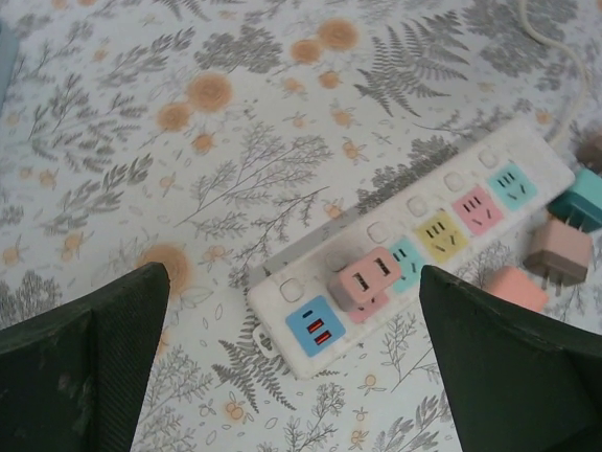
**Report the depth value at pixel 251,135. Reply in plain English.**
Looking through the camera, pixel 251,135 is about 14.8 in away.

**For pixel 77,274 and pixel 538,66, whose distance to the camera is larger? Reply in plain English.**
Given pixel 77,274 and pixel 538,66, the farther one from the lens is pixel 538,66.

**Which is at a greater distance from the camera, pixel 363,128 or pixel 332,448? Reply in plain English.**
Of the pair pixel 363,128 and pixel 332,448, the one farther out is pixel 363,128.

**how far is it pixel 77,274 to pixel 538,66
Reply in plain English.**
As the crow flies, pixel 77,274 to pixel 538,66 is 19.5 in.

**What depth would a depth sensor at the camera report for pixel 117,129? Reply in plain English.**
The distance between the camera and pixel 117,129 comes out to 14.2 in.

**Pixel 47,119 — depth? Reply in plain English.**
From the viewpoint of this photo, pixel 47,119 is 14.0 in away.

